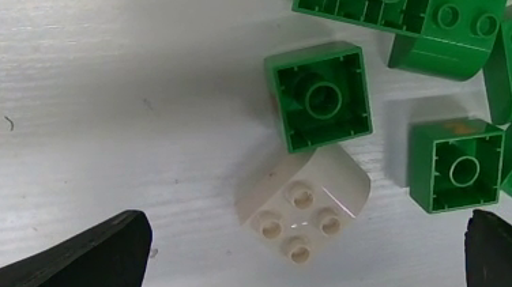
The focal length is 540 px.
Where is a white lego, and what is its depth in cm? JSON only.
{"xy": [315, 191], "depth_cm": 19.8}
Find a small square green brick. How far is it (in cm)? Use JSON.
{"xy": [317, 85], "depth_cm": 18.1}
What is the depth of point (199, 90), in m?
0.194
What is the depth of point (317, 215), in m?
0.202
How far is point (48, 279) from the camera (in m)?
0.097
